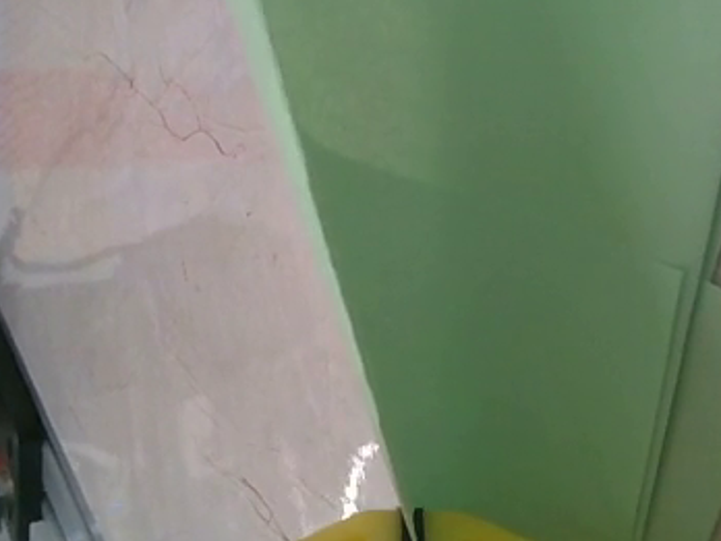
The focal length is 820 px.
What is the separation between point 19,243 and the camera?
0.32 metres

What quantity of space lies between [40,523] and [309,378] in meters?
0.26

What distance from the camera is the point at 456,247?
8.4 centimetres

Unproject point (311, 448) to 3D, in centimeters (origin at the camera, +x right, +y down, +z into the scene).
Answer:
(-0.8, 3.1, 14.2)

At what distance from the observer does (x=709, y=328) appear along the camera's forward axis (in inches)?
2.90

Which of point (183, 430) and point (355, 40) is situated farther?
point (183, 430)

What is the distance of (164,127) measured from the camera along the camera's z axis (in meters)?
0.18

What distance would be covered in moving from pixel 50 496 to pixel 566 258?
11.83 inches

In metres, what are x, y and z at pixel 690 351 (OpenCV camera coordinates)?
(0.031, 0.008, 0.075)

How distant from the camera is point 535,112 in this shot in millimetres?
79

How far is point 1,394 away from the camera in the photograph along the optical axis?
33.8 centimetres

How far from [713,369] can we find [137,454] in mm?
182

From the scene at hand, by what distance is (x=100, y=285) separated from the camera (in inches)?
9.27

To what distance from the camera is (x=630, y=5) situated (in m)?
0.07

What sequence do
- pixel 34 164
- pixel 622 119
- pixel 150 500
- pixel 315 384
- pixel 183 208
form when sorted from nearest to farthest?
pixel 622 119, pixel 315 384, pixel 183 208, pixel 150 500, pixel 34 164

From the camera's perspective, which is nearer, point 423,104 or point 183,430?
point 423,104

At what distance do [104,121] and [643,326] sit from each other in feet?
0.57

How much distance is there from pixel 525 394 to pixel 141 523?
17.5 centimetres

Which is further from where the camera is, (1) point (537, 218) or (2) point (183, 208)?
(2) point (183, 208)

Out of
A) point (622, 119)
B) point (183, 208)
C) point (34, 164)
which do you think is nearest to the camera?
point (622, 119)

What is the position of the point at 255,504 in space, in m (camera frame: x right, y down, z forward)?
(-0.021, 0.047, 0.165)

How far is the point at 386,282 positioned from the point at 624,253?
24mm

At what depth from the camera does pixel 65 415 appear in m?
0.29
